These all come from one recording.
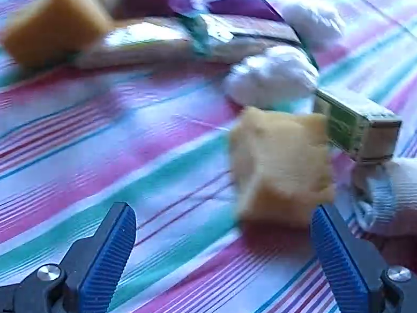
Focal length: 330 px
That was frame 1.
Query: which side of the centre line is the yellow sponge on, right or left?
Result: Right.
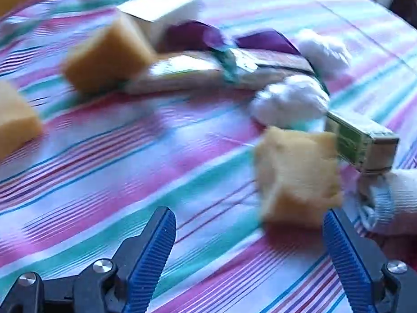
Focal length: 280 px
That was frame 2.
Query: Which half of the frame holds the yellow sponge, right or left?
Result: Right.
